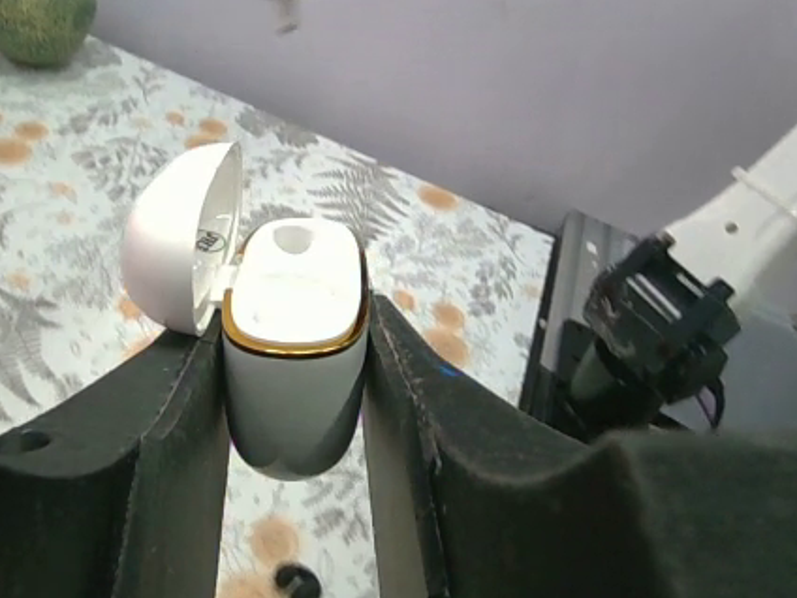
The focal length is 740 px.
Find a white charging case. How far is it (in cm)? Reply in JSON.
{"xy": [288, 294], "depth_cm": 11.7}
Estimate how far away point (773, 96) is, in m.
0.664
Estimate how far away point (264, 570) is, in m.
0.397
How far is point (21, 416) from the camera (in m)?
0.436
